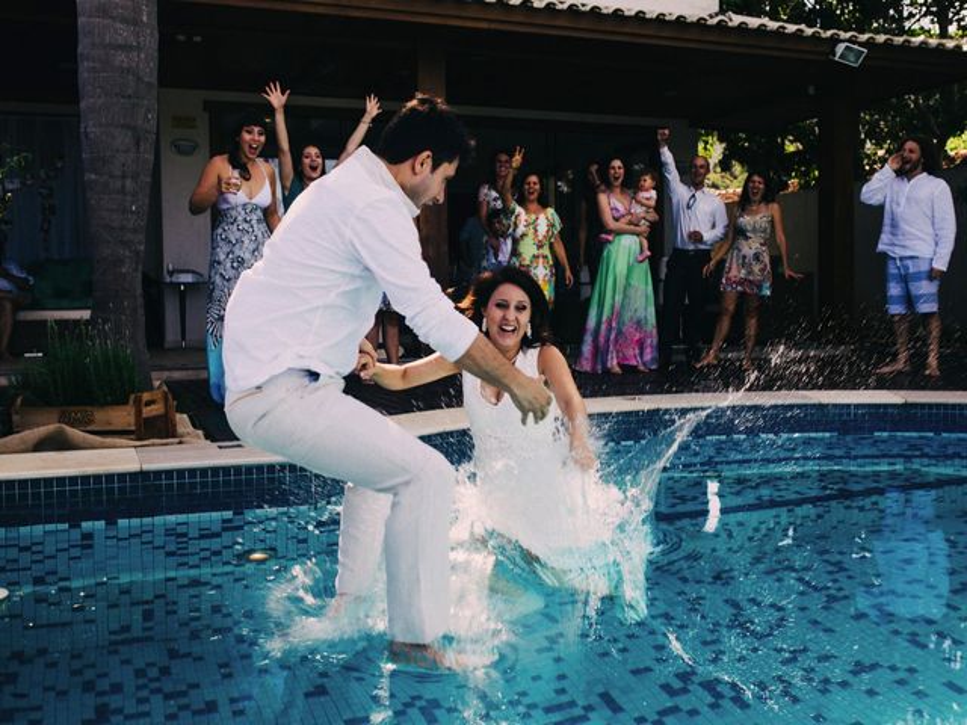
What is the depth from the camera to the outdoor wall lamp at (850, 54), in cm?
955.5
